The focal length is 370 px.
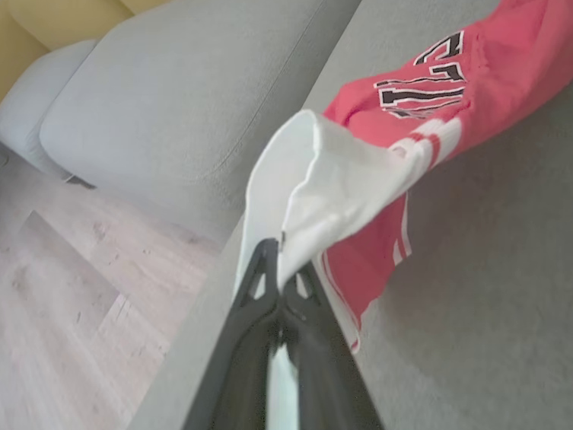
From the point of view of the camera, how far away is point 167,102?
0.665 metres

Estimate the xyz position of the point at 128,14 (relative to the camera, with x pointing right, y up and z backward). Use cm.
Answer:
(-59.3, 75.9, -138.6)

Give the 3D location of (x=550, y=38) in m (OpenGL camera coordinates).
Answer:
(0.148, 0.099, -0.207)

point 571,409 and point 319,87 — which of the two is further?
point 319,87

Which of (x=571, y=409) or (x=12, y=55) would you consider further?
(x=12, y=55)

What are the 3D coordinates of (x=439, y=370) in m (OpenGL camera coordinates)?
(0.089, -0.090, -0.214)

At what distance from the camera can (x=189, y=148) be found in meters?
0.575

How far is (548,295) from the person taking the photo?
20.3 cm

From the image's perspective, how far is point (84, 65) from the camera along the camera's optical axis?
1.198 metres

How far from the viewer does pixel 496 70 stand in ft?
0.751

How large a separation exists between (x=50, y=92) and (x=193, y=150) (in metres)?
1.183

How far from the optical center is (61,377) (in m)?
1.063

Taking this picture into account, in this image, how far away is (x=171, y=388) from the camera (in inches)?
12.96

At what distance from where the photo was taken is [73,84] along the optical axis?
1148 millimetres

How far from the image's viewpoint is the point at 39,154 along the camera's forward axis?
4.583 feet

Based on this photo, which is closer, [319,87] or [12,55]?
[319,87]

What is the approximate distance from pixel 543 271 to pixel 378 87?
0.155 m

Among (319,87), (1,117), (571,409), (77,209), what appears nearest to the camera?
(571,409)

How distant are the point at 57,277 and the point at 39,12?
129.0 cm

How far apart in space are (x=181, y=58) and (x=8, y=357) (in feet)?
4.218

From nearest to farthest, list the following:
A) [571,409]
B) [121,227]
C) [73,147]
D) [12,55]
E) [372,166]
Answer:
[372,166], [571,409], [73,147], [121,227], [12,55]

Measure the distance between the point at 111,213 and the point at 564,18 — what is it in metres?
1.421

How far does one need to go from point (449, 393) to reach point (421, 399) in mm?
16
